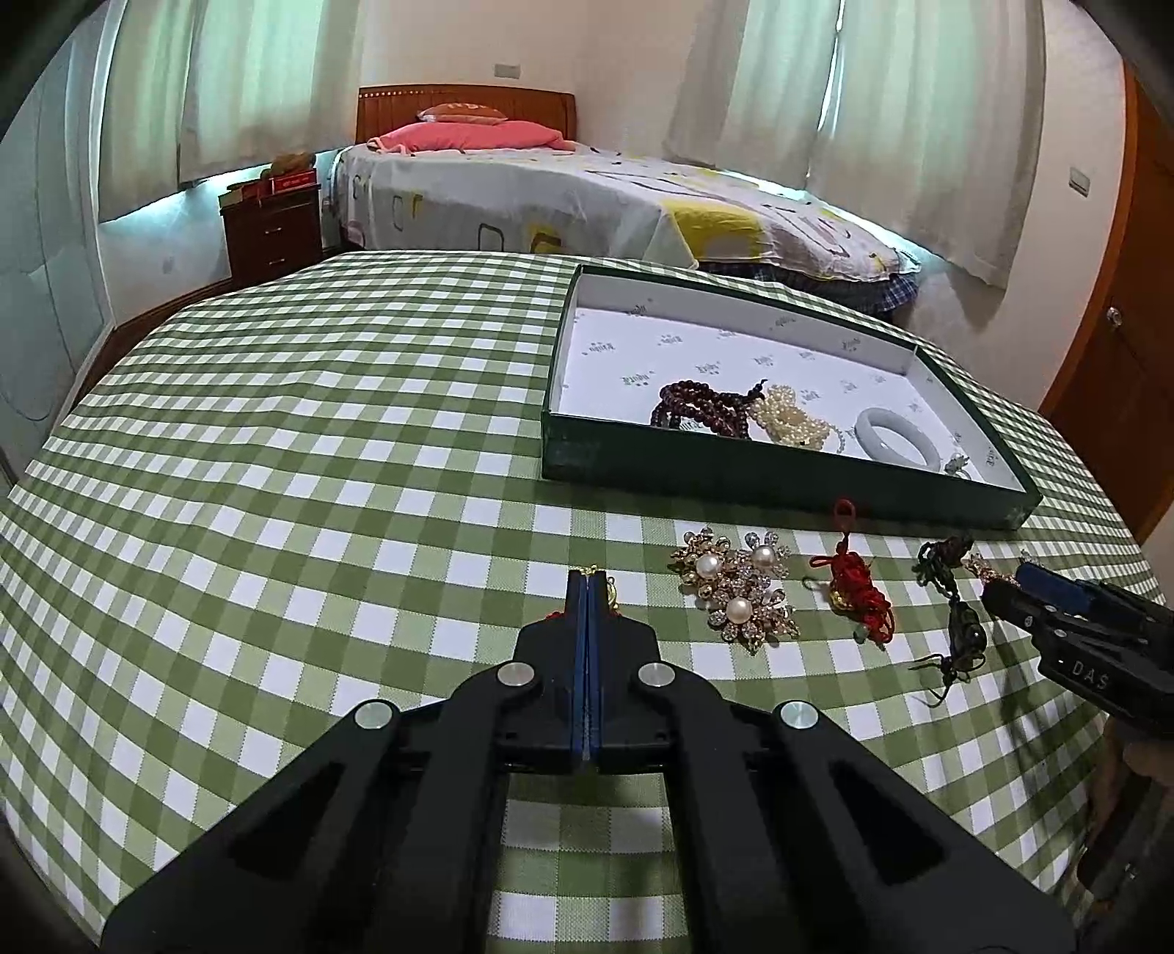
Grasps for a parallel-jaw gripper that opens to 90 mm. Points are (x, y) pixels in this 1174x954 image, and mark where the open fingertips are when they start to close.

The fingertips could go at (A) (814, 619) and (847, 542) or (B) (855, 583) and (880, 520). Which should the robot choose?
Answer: A

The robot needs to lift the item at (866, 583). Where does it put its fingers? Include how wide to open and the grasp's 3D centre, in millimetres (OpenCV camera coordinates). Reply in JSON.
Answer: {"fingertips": [[819, 622], [886, 567]], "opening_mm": 56, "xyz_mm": [112, 50, 159]}

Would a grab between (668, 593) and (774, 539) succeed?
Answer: Yes

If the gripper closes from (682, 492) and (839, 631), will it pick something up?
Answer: No

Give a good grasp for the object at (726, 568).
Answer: [[665, 614], [799, 552]]

